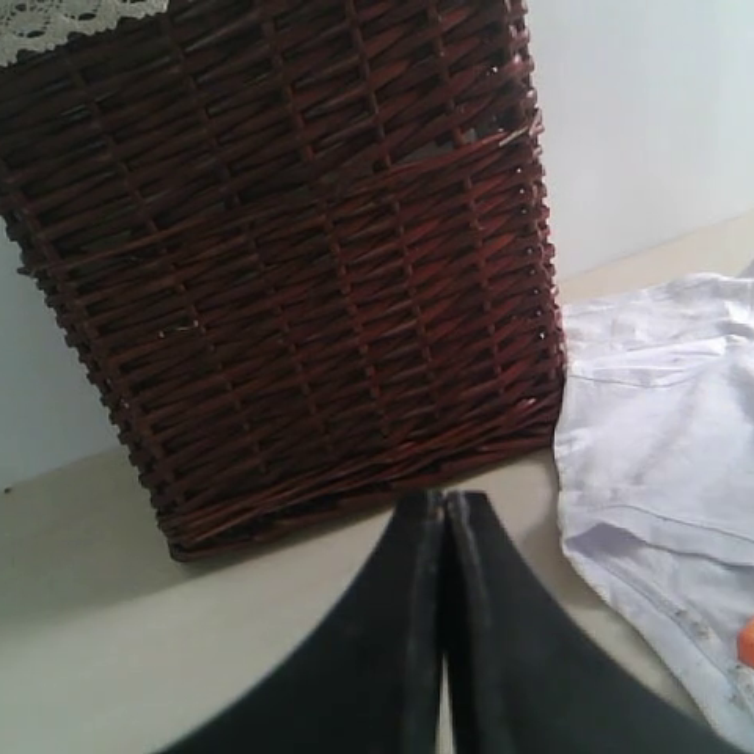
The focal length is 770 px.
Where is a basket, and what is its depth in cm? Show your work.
Position in the image: (272, 267)
Edges: (45, 295), (548, 227)
Apparent span = sqrt((548 - 45)^2 + (295 - 227)^2) = 508 px
Actual span ≈ 27.4 cm
Depth = focal length * actual span / apparent span = 770 * 27.4 / 508 = 41.5 cm
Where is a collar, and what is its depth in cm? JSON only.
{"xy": [680, 550], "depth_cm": 39.5}
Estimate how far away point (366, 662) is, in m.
0.072
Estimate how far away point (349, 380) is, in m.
0.449
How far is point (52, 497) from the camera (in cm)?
62.4
